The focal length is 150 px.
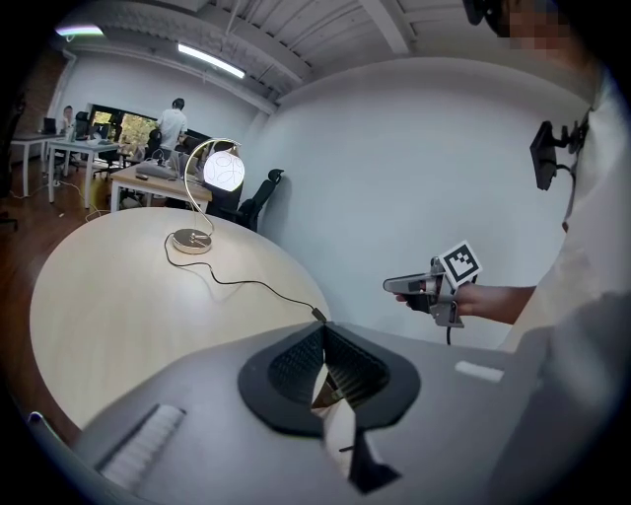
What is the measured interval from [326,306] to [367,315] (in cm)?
39.0

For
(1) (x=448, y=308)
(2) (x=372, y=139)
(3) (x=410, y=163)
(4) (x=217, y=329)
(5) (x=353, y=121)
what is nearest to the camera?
(1) (x=448, y=308)

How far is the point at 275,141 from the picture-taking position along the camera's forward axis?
6.401 feet

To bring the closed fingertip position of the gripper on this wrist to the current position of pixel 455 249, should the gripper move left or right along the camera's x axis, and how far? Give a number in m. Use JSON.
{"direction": "right", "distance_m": 0.256}

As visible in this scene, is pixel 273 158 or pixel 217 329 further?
pixel 273 158

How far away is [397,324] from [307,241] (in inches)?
34.65

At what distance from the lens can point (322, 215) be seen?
1143mm

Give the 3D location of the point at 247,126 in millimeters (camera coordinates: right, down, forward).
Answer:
(-1603, -2882, 2650)

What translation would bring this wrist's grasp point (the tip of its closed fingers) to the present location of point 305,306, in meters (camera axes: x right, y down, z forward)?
(-0.053, 0.143, 0.408)

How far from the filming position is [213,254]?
49.4 cm

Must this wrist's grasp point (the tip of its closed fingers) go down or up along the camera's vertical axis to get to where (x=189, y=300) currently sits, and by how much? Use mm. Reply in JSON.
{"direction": "down", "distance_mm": 68}

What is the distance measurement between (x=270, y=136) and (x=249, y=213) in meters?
1.726

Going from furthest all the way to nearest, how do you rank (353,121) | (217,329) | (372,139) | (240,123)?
(240,123) > (353,121) > (372,139) > (217,329)

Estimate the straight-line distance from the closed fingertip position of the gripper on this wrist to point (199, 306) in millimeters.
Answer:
366

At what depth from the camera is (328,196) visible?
112.4 centimetres

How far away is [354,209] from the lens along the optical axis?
966mm

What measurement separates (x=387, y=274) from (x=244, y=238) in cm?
80.0

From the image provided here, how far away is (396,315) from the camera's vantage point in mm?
714

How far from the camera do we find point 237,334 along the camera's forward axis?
299 mm

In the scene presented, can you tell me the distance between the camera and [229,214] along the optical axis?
1.262 m

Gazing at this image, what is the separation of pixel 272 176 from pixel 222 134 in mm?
2543

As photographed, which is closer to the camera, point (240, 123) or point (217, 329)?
point (217, 329)

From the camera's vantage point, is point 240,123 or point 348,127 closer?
point 348,127

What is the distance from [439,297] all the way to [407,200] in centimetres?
69.3

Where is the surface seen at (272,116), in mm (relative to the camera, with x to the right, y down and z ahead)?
(-903, -2709, 2317)

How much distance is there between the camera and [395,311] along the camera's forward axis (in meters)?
0.722

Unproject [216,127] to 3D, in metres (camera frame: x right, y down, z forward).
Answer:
(-2.201, -2.703, 2.304)
